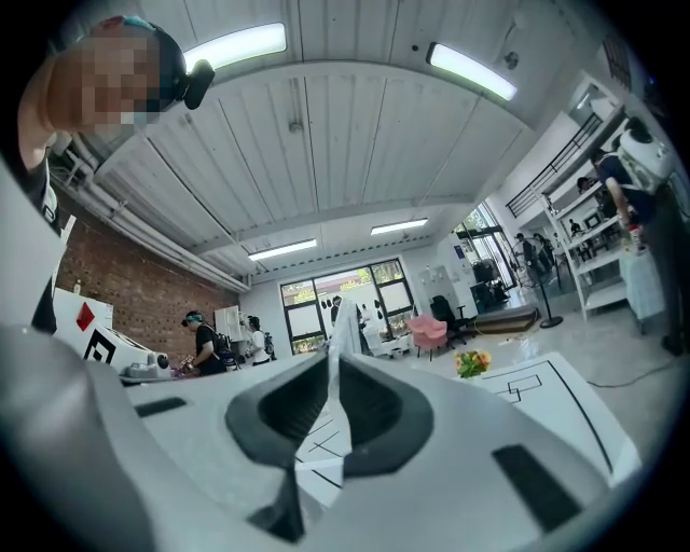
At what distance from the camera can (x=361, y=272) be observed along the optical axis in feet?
14.18

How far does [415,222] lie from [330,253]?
2129mm

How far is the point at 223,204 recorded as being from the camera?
1780 mm

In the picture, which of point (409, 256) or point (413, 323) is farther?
point (409, 256)

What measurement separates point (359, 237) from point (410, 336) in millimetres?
2658

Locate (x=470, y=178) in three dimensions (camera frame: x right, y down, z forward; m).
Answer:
(2.495, -1.847, 2.308)

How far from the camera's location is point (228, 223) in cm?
212.3

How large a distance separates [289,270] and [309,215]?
2100mm

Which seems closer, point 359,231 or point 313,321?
point 359,231

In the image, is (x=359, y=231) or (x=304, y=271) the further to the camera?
(x=304, y=271)

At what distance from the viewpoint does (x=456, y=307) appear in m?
3.28

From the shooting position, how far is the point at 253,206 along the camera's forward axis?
200.7 centimetres

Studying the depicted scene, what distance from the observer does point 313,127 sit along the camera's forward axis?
126.1 cm

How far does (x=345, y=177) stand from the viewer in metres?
1.97

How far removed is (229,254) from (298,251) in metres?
1.45

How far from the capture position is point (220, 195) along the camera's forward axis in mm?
1645

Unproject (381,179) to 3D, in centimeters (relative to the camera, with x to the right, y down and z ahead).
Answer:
(61.8, -140.0, 212.2)

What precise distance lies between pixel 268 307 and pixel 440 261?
15.725 ft

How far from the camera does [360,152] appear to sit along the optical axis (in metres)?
1.65

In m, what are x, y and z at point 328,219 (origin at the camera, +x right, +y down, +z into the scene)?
(-0.160, -0.896, 2.492)

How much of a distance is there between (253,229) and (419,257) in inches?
160.46
